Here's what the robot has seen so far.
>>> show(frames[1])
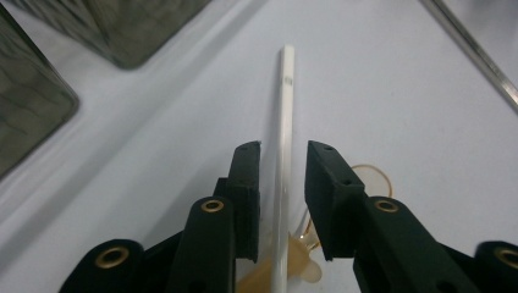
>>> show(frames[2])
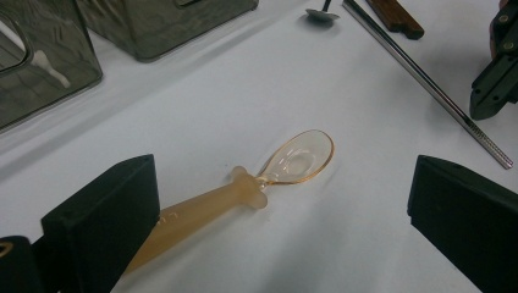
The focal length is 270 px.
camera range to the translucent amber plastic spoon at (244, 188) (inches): 5.5
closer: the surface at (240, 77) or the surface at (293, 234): surface at (293, 234)
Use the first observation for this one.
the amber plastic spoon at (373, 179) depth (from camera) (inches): 5.7
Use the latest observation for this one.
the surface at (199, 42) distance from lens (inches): 9.0
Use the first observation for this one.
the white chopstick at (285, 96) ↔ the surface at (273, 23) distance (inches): 2.4
